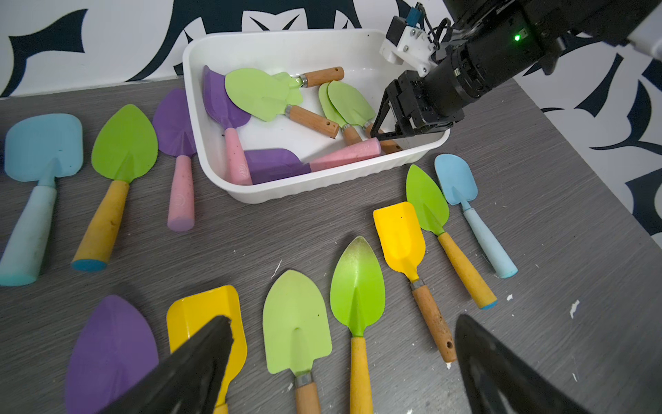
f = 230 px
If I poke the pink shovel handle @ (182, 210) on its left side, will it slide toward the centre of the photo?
yes
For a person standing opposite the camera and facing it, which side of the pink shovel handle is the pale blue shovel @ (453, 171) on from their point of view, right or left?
left
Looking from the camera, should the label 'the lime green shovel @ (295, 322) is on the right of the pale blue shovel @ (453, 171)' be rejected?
yes
